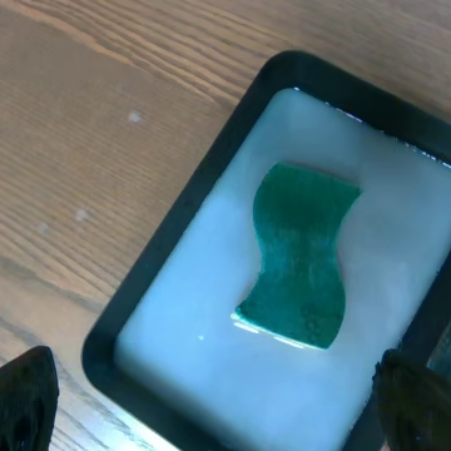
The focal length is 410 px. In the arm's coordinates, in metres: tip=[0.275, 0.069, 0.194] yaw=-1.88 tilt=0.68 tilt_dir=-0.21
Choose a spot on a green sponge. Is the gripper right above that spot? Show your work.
Green sponge: pixel (295, 305)
Where the gripper would land: (237, 334)
Offset right in the image ≈ 0.038 m
Offset up in the image ≈ 0.020 m
Image right, in the arm's axes = (cos(yaw), sin(yaw)) = (cos(-1.88), sin(-1.88)) = (-0.304, -0.953)
Image up, in the arm's axes = (-sin(yaw), cos(yaw)) = (0.953, -0.304)
Move = offset right × image right + offset up × image up = 0.038 × (-0.304, -0.953) + 0.020 × (0.953, -0.304) = (0.008, -0.042) m
Goal = tip + move = (0.275, 0.069) + (0.008, -0.042) = (0.283, 0.027) m
Length of the move = √(0.008² + (-0.042)²) = 0.043 m
Lined up (within 0.02 m)? 0.043 ≥ 0.02, so no
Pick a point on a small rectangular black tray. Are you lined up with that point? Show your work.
Small rectangular black tray: pixel (295, 69)
Where the gripper would land: (237, 334)
Offset right in the image ≈ 0.043 m
Offset up in the image ≈ 0.189 m
Image right, in the arm's axes = (cos(yaw), sin(yaw)) = (cos(-1.88), sin(-1.88)) = (-0.304, -0.953)
Image up, in the arm's axes = (-sin(yaw), cos(yaw)) = (0.953, -0.304)
Move = offset right × image right + offset up × image up = 0.043 × (-0.304, -0.953) + 0.189 × (0.953, -0.304) = (0.167, -0.098) m
Goal = tip + move = (0.275, 0.069) + (0.167, -0.098) = (0.442, -0.029) m
Length of the move = √(0.167² + (-0.098)²) = 0.194 m
Lined up (within 0.02 m)? 0.194 ≥ 0.02, so no
